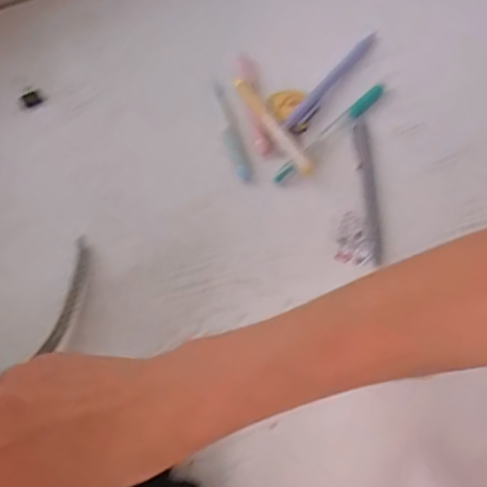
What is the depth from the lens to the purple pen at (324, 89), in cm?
52.4
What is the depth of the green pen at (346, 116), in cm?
49.5
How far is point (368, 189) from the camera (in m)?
0.466
